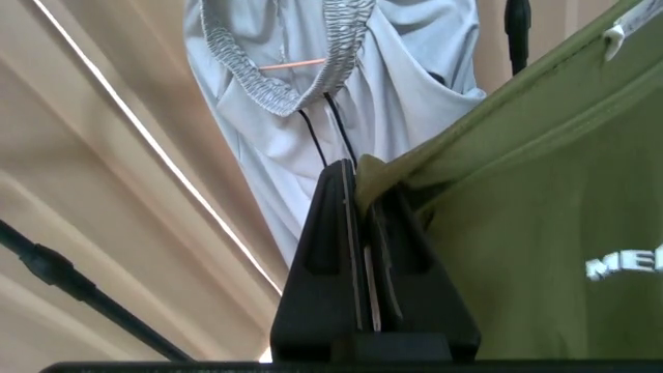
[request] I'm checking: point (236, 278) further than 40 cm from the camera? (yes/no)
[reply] yes
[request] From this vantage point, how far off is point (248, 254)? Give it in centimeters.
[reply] 82.7 cm
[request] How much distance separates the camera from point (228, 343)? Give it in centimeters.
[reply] 97.7 cm
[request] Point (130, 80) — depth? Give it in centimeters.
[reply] 57.0 cm
